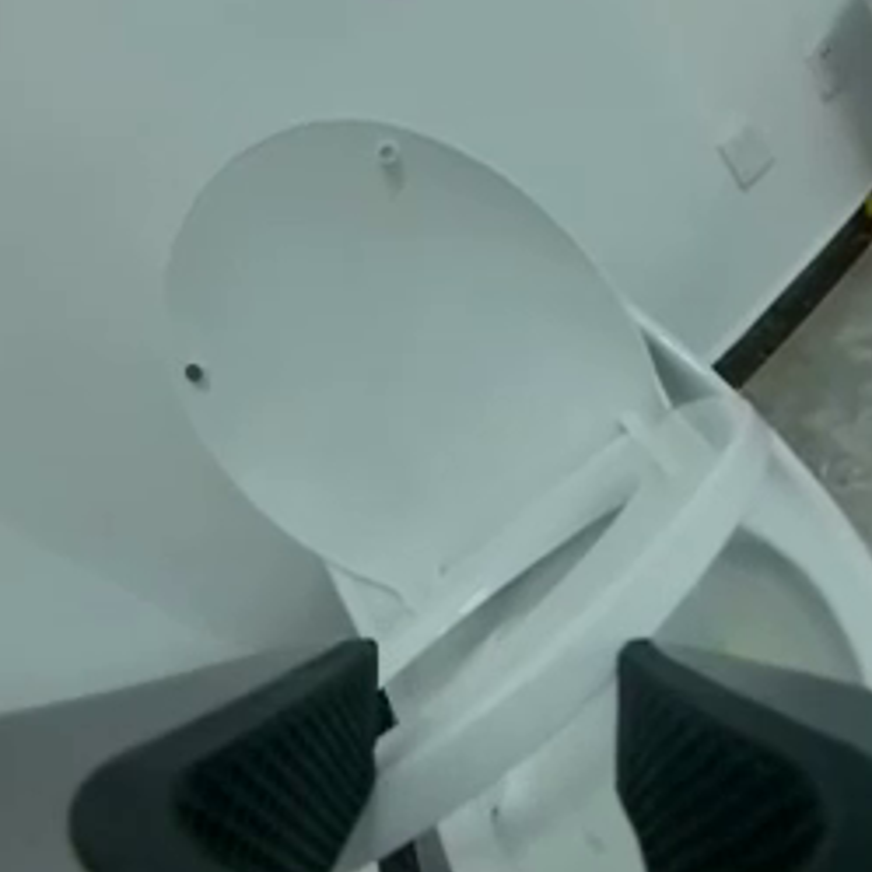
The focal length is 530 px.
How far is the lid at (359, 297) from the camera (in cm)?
44.6
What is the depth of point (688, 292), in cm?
84.4
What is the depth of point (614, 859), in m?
0.33
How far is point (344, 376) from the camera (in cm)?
43.4
